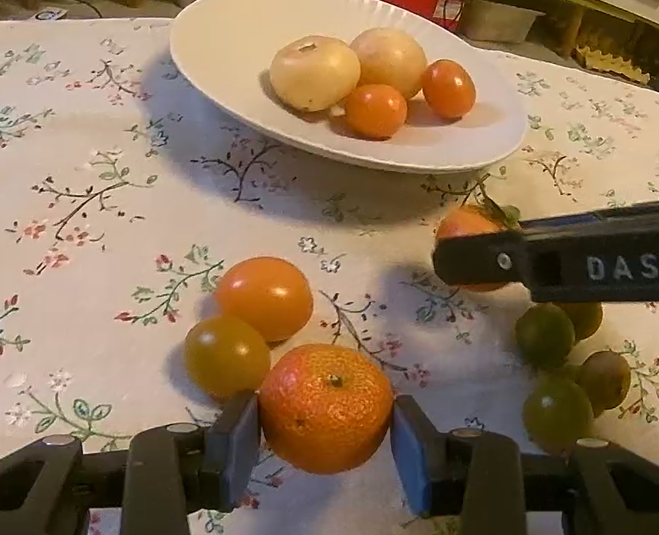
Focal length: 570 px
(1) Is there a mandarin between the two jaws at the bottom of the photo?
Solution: Yes, there is.
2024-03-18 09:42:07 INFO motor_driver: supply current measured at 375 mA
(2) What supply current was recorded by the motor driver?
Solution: 375 mA
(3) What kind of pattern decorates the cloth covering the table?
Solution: Small flowers and leafy sprigs
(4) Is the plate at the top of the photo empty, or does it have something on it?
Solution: The plate has several round items of produce on it.
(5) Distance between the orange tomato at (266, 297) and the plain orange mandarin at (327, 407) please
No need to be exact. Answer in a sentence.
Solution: It's about 3 inches.
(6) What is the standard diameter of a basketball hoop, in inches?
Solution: 18 inches
